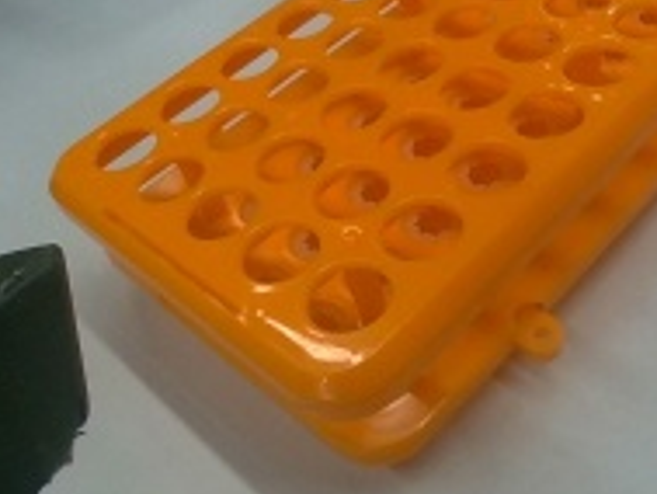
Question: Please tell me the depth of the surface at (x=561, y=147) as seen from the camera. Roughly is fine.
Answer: approx. 17 centimetres

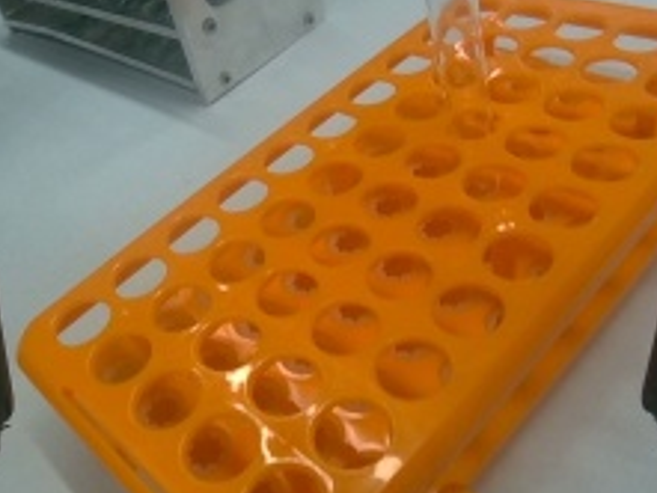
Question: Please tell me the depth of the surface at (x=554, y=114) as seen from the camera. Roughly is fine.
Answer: approx. 23 centimetres

